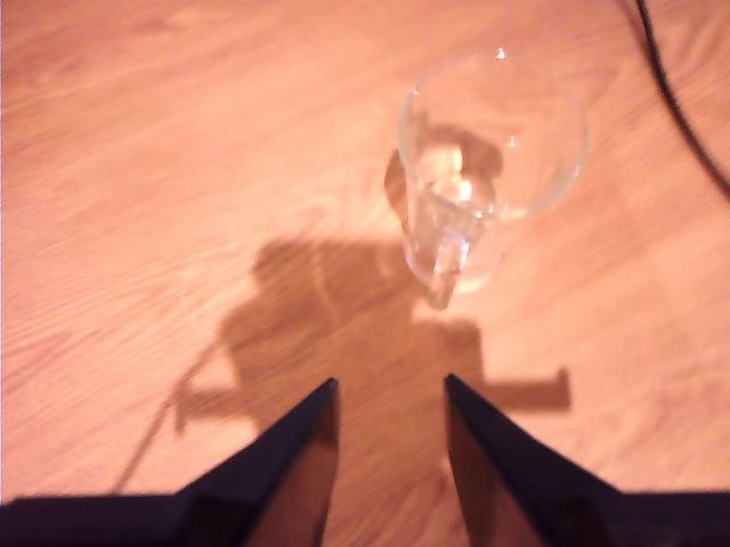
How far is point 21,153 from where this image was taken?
309 millimetres

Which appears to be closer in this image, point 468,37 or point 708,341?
point 708,341

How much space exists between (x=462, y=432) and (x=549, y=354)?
6.70 inches

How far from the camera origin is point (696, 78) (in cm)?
30.4

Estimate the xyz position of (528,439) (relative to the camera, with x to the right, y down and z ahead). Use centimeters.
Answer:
(2.8, 2.9, 9.6)

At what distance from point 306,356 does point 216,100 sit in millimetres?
167

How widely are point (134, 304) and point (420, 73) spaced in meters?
0.21

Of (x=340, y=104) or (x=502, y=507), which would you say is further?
(x=340, y=104)

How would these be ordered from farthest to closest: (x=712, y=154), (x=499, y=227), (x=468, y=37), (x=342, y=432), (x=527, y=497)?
(x=468, y=37) > (x=712, y=154) > (x=342, y=432) > (x=499, y=227) > (x=527, y=497)

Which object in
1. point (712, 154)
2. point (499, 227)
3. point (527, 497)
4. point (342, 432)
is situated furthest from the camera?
point (712, 154)

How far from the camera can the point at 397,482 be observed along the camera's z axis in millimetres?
251

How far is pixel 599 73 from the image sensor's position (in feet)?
1.01

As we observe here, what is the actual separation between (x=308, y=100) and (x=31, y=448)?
0.24 metres

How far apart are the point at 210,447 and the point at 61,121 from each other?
21.8 cm

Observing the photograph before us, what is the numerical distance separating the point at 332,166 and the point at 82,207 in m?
0.14

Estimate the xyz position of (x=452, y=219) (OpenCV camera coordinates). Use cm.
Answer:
(2.6, -2.3, 18.0)

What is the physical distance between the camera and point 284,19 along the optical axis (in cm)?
32.9

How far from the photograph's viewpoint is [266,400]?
26.4 centimetres

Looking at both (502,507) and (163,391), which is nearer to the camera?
(502,507)

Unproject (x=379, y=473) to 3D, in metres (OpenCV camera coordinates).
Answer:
(0.001, 0.093, 0.253)

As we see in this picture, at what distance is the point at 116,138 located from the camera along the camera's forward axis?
31.0 cm

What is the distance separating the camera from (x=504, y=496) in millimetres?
86

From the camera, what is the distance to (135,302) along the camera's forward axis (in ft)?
0.92
